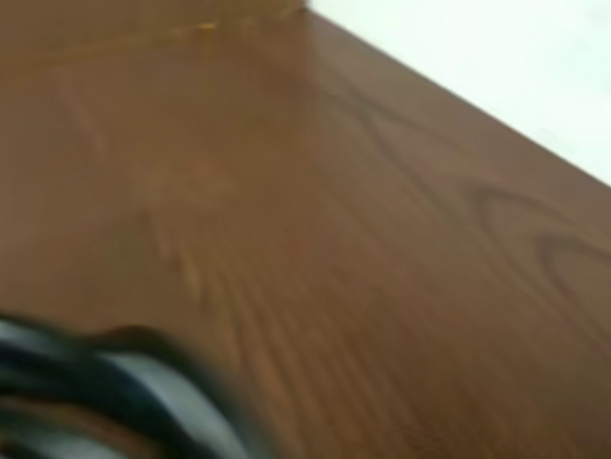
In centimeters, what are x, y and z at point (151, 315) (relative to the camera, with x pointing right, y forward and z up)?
(-10.3, 48.9, -6.1)

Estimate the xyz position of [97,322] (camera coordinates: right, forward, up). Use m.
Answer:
(-0.138, 0.491, -0.064)

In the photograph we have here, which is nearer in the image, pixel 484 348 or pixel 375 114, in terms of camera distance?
pixel 484 348

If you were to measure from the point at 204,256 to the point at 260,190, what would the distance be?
94 millimetres

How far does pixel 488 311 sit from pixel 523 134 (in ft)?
0.844

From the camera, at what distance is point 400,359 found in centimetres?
42.4

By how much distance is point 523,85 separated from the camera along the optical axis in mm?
613

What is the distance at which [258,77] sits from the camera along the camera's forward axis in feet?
2.631

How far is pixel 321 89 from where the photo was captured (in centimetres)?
75.8

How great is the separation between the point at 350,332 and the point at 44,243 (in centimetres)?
27.0

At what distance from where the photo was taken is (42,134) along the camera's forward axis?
0.730m

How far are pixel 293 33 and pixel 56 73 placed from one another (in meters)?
0.284

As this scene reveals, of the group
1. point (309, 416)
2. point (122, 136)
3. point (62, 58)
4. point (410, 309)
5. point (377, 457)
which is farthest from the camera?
point (62, 58)

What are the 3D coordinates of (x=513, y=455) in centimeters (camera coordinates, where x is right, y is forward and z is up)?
(11.5, 35.3, -12.6)

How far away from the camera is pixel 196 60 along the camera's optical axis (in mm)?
855

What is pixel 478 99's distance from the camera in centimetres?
68.6

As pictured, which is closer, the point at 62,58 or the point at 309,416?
the point at 309,416

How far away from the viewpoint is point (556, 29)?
0.551m

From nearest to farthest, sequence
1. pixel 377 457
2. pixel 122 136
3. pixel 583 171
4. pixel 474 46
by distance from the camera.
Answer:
pixel 377 457 → pixel 583 171 → pixel 474 46 → pixel 122 136

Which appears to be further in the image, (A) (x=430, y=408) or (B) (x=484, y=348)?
(B) (x=484, y=348)

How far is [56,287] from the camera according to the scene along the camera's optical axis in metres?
0.528

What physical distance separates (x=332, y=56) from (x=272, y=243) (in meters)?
0.370

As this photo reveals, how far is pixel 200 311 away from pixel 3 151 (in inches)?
13.18
